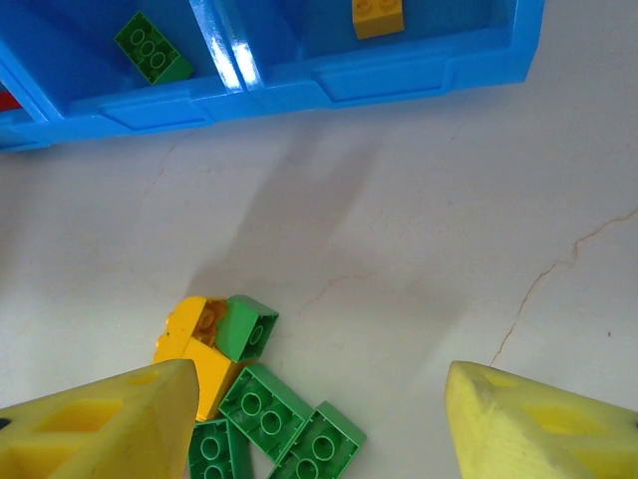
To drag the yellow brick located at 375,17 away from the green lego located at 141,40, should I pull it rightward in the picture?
yes
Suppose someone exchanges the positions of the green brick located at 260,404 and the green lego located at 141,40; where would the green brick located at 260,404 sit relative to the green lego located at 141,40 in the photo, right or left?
left
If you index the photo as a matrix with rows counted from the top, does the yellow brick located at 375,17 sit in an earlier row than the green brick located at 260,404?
yes
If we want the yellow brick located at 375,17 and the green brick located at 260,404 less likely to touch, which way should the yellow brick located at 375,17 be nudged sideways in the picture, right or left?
right
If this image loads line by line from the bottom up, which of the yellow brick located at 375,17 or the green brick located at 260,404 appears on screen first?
the green brick
